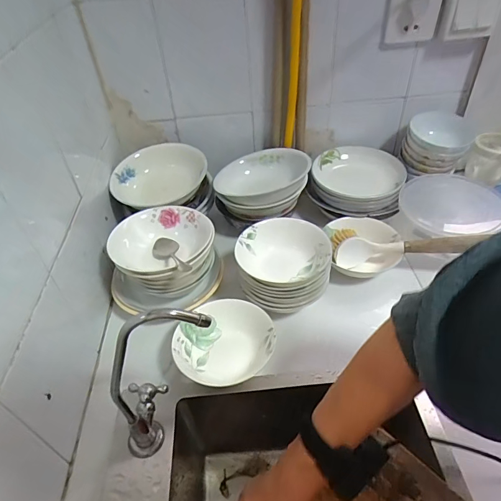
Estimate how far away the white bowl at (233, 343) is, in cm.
53.0
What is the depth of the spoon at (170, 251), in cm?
56.5
